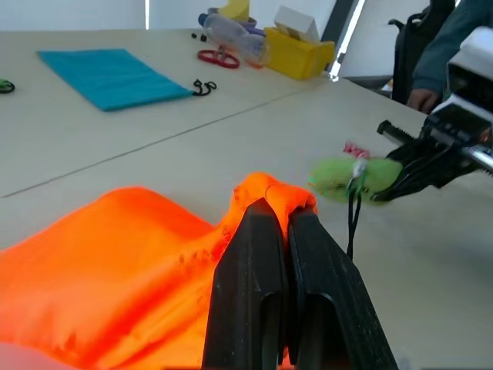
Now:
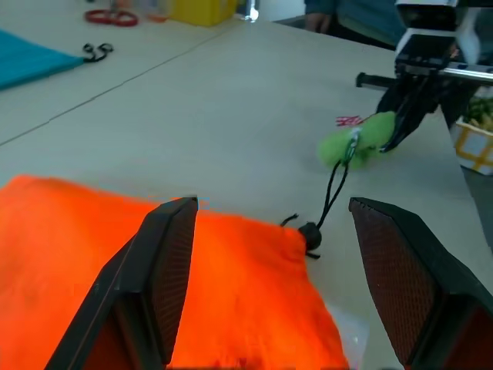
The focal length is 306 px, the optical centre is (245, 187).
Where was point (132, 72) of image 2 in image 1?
[228, 111]
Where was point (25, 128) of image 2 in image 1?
[142, 142]
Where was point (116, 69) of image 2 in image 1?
[216, 106]
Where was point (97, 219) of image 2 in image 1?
[196, 234]
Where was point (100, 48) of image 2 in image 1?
[206, 84]
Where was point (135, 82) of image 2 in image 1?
[230, 120]
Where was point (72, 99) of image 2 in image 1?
[179, 125]
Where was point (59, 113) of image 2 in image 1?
[168, 135]
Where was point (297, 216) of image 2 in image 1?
hidden
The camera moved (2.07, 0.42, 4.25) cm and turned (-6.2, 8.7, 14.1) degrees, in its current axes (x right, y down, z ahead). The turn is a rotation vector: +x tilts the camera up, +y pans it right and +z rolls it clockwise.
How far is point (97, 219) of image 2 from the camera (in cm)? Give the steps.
Same point in image 1: (196, 234)
Lens distortion: small
With the camera's turn undone = (196, 234) rotated by (6.2, -8.7, -14.1) degrees = (158, 218)
Shift in x = 158 - 97 = 61 px
Pixels from centre = 158 - 245 = -87 px
Depth = (focal length * move right - pixels from centre * move ahead) / shift = (306 * 2.07 - (-87) * 4.25) / 61 = (633.42 - (-369.75)) / 61 = 1003.17 / 61 = 16.4 cm
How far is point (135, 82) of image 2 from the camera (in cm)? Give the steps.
Same point in image 1: (230, 120)
Lens distortion: small
With the camera's turn undone = (230, 120) rotated by (6.2, -8.7, -14.1) degrees = (161, 94)
Shift in x = 161 - 135 = 26 px
Pixels from centre = 161 - 245 = -84 px
Depth = (focal length * move right - pixels from centre * move ahead) / shift = (306 * 2.07 - (-84) * 4.25) / 26 = (633.42 - (-357)) / 26 = 990.42 / 26 = 38.1 cm
